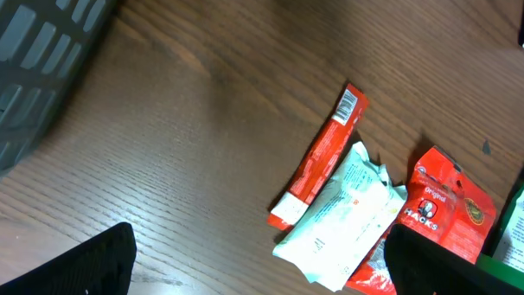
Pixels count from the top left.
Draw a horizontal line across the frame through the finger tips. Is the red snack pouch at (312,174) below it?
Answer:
no
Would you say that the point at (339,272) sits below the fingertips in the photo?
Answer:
yes
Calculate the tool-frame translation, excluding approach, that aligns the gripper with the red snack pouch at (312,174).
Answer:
right: 53 mm and down: 75 mm
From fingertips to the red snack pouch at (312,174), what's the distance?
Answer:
approximately 181 mm
